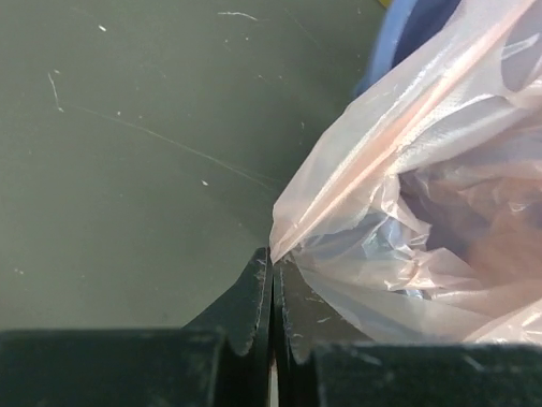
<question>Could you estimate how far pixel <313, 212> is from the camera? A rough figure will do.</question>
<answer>About 126 millimetres.</answer>
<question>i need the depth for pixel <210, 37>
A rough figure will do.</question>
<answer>It's roughly 424 millimetres from the lens.</answer>
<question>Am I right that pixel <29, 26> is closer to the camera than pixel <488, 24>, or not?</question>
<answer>Nope.</answer>
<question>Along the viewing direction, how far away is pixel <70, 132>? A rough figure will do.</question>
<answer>It's about 394 millimetres away.</answer>
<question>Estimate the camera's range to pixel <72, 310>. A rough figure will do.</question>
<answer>That's 369 millimetres.</answer>
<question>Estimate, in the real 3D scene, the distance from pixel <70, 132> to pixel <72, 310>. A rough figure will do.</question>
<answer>Best guess: 165 millimetres.</answer>
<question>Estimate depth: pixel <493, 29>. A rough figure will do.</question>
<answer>125 millimetres, roughly.</answer>
